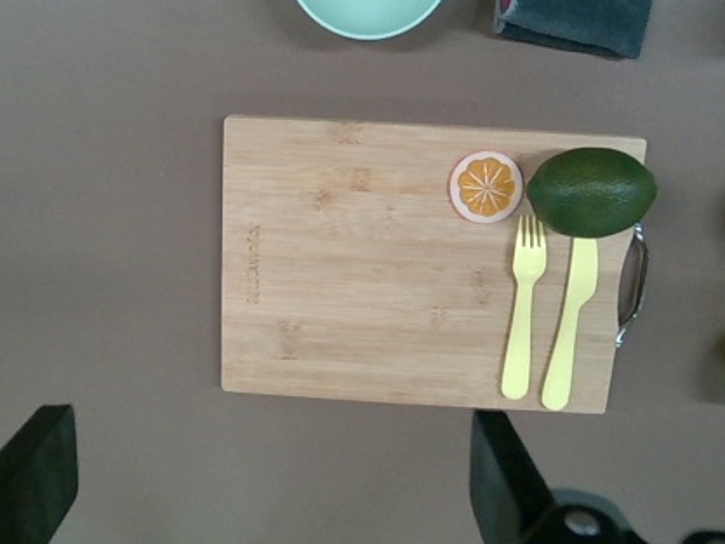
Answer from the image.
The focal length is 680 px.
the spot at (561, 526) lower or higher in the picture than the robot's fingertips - Lower.
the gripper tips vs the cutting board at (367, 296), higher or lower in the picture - Lower.
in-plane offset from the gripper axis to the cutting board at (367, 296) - Right by 0.050 m / down by 0.079 m.
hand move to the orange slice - Right by 0.142 m / up by 0.016 m / forward by 0.364 m.
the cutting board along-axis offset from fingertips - 0.384 m.
